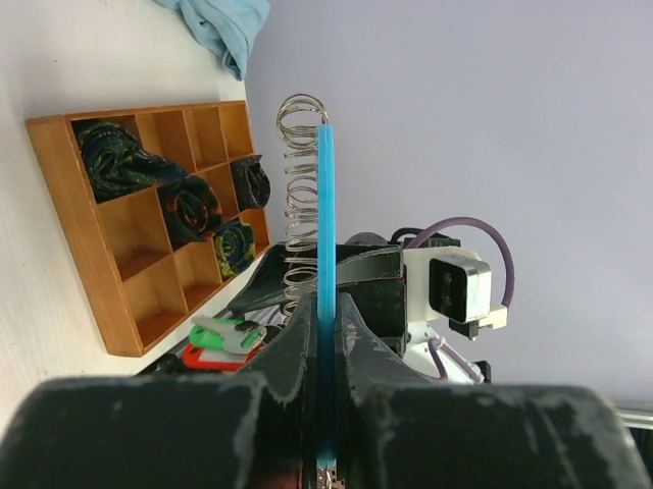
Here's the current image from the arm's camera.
What distance is the spot at pixel (x=83, y=75) from the camera at, in mm? A rough figure will do.

Around 426 mm

The spot at pixel (x=540, y=311) to the spot at pixel (x=241, y=56), how far, in mm? A rough figure will do.

Around 718 mm

At what distance from the camera does the spot at pixel (x=502, y=309) appear, in mm? A rough figure will do.

Around 285 mm

Can you tell me which is farther away, the spot at pixel (x=241, y=56) or the spot at pixel (x=369, y=76)?

The spot at pixel (x=369, y=76)

Quick sanity check: the spot at pixel (x=566, y=150) more than 1000 mm out from the camera?

No

I need to know: is the spot at pixel (x=605, y=414) nearer the camera than the spot at pixel (x=540, y=311) is?

Yes

What distance separates the spot at pixel (x=369, y=76) from the spot at pixel (x=502, y=309), in mm? A rough figure will do.

Around 579 mm

